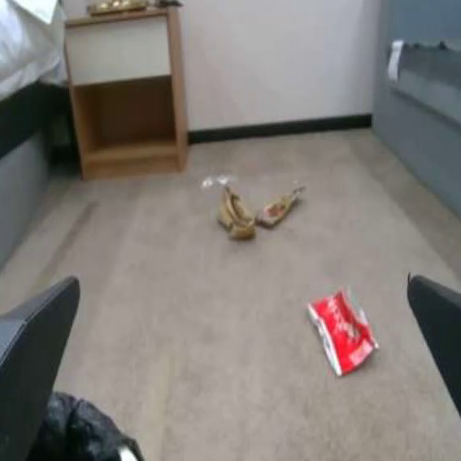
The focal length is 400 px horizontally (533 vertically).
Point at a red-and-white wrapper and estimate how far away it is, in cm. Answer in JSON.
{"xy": [342, 325], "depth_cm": 73.4}
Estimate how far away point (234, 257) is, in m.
1.012
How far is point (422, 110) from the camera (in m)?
1.206
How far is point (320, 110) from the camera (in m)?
1.780
